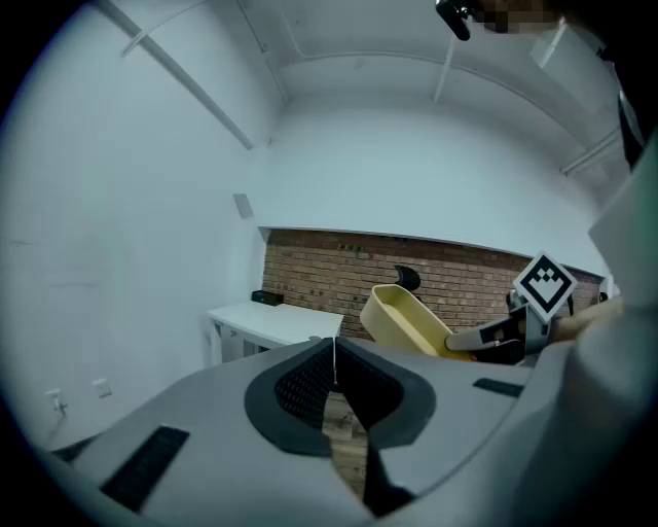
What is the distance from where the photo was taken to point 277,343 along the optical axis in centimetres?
69.7

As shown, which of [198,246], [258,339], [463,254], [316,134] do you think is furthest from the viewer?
[316,134]

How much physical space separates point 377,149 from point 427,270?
3.557 feet

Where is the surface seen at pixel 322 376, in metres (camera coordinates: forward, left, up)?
(0.086, 0.005, -0.072)

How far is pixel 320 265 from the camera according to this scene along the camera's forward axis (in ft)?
4.28

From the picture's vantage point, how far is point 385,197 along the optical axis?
1.09 m

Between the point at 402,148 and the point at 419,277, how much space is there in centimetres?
109.3

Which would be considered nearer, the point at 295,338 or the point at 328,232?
the point at 295,338

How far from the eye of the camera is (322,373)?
0.09m

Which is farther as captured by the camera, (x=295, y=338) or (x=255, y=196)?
(x=255, y=196)

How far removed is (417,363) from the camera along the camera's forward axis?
0.210 feet

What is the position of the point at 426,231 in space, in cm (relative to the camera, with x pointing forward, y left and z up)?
(101.6, -69.9, 23.0)

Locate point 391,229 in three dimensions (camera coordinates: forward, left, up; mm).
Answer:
(1068, -442, 244)

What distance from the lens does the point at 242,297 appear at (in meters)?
1.20

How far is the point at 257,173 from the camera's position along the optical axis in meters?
1.21

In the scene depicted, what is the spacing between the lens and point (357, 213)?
1122 mm

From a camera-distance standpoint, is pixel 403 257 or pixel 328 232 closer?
pixel 403 257

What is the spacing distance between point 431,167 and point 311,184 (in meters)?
1.01

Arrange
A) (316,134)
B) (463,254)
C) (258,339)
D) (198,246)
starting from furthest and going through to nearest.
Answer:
1. (316,134)
2. (463,254)
3. (198,246)
4. (258,339)

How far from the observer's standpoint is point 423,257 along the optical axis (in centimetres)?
114.1

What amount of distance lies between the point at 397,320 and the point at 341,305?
40.66 inches

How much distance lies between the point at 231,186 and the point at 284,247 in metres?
0.69

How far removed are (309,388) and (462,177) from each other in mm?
1627
